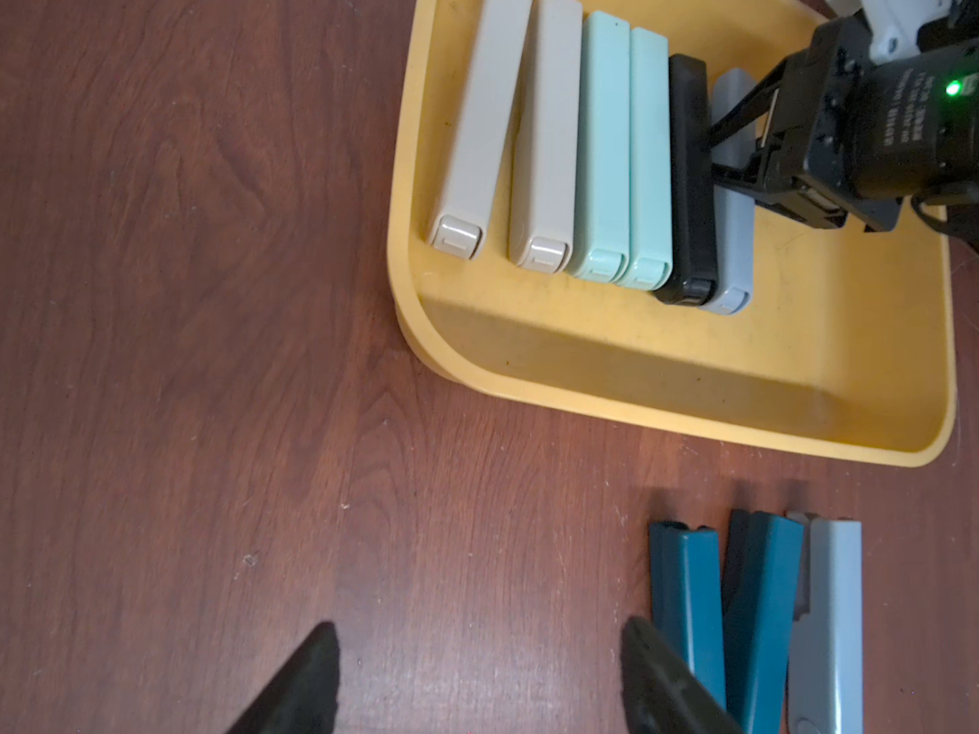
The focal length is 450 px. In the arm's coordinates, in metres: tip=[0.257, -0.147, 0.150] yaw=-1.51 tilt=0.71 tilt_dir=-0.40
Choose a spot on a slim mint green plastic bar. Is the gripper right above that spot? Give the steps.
Slim mint green plastic bar: pixel (645, 276)
Where the gripper would land: (389, 522)
Offset right in the image ≈ 0.136 m
Offset up in the image ≈ 0.124 m
Image right, in the arm's axes = (cos(yaw), sin(yaw)) = (cos(-1.51), sin(-1.51)) = (0.061, -0.998)
Image up, in the arm's axes = (-sin(yaw), cos(yaw)) = (0.998, 0.061)
Move = offset right × image right + offset up × image up = 0.136 × (0.061, -0.998) + 0.124 × (0.998, 0.061) = (0.132, -0.128) m
Goal = tip + move = (0.257, -0.147) + (0.132, -0.128) = (0.389, -0.275) m
Length of the move = √(0.132² + (-0.128)²) = 0.184 m
Lined up (within 0.02 m)? 0.184 ≥ 0.02, so no
